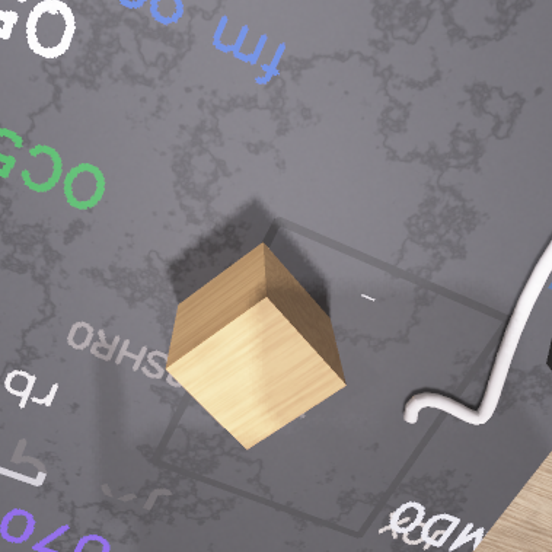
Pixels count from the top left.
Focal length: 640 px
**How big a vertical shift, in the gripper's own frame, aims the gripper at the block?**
Down 7.1 cm.

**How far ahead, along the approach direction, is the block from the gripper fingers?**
10.1 cm.

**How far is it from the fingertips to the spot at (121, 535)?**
25.7 cm.

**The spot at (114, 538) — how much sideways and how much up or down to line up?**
Left 5.6 cm and down 21.0 cm.

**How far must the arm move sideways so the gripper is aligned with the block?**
Right 1.1 cm.

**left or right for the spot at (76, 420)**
Left.

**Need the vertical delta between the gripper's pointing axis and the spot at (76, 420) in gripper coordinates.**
Down 14.0 cm.

